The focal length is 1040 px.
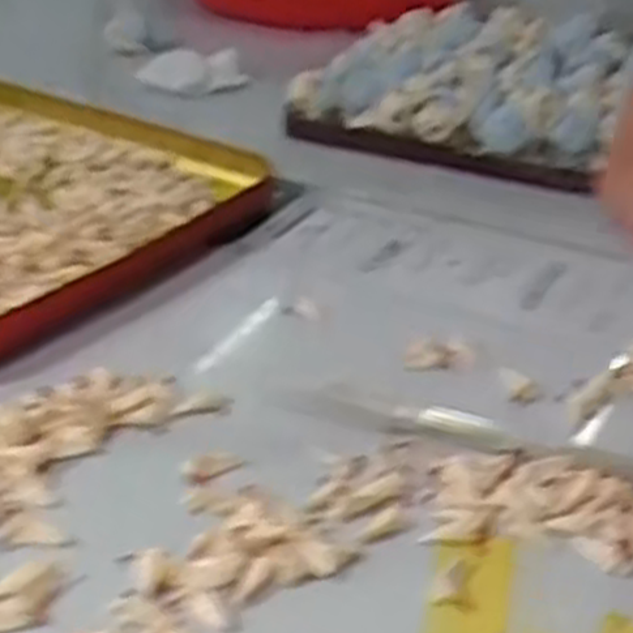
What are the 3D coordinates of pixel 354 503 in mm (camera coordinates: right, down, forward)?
(10, 51, 279)

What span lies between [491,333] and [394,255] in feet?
0.223

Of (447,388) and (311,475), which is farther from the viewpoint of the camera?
(447,388)

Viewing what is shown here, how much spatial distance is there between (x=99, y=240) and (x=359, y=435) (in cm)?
14.0

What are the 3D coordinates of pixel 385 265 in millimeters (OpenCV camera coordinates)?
(27, -20, 409)

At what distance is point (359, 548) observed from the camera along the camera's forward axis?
0.865 ft

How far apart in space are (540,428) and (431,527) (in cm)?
5.8

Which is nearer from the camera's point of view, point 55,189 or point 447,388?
point 447,388

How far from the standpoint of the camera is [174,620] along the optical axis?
240 mm

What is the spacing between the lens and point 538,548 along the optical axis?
0.872ft

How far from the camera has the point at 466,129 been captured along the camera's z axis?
0.482 metres

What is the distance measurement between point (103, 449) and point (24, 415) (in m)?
0.027

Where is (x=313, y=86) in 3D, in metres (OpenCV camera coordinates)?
(-0.001, -0.112, 0.511)

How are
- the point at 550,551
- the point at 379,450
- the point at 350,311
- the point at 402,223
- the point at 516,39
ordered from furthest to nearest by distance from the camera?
the point at 516,39 > the point at 402,223 > the point at 350,311 > the point at 379,450 > the point at 550,551

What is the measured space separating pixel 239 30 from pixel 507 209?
0.345 m

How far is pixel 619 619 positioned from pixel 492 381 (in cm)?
10.3

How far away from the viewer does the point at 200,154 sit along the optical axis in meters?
0.474

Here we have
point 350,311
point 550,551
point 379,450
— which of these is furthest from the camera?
point 350,311

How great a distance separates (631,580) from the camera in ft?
0.839

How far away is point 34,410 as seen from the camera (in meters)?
0.306

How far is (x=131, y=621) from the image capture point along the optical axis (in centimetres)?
23.9

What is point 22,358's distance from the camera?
34.0 centimetres

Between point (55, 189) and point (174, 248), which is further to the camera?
point (55, 189)
